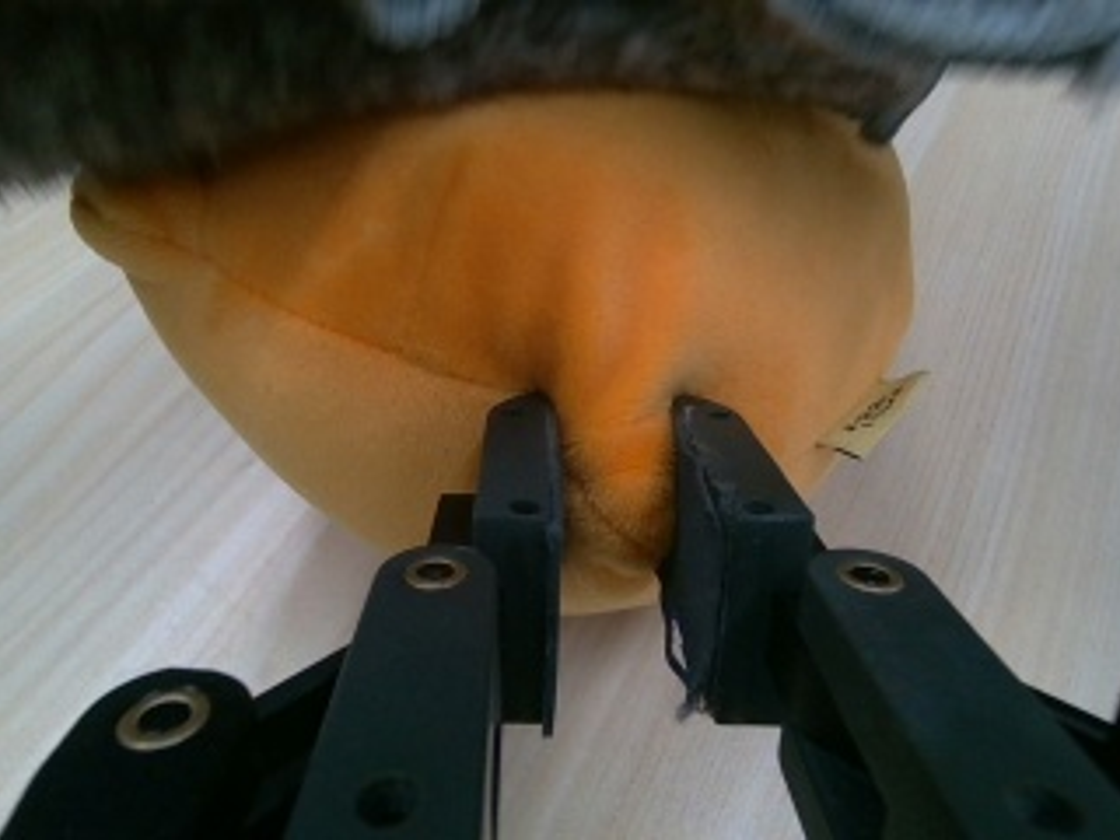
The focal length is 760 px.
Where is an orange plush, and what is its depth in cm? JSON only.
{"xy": [617, 253], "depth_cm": 8.3}
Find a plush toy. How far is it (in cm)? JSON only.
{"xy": [442, 204], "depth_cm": 9.3}
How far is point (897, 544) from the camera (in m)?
0.174
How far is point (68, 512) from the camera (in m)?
0.179
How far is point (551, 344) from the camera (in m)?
0.087
